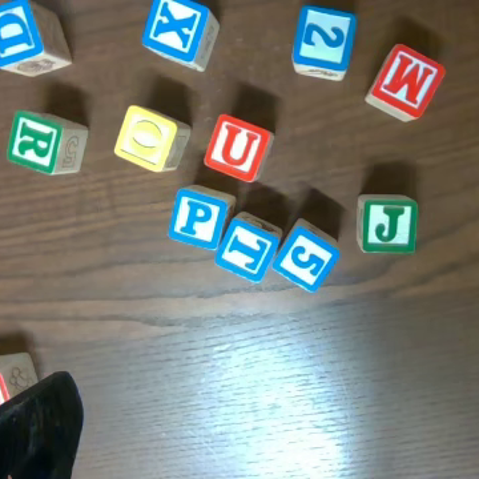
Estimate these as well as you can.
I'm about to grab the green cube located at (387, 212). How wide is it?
3.3 centimetres.
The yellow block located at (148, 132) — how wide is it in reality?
3.0 centimetres.
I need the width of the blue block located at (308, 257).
3.1 centimetres.
